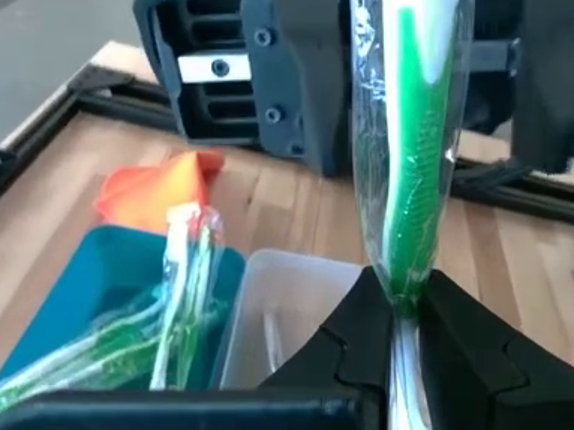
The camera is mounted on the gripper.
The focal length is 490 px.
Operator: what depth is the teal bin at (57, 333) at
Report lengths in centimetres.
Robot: 36.9 centimetres.
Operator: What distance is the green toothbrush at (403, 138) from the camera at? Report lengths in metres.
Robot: 0.081 metres.
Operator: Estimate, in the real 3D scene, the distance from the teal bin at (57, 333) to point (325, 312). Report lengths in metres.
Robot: 0.214 metres.
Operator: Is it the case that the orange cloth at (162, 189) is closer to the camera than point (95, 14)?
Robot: Yes.
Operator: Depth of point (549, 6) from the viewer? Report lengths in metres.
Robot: 0.119 metres.
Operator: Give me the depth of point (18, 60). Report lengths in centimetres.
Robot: 228.2 centimetres.
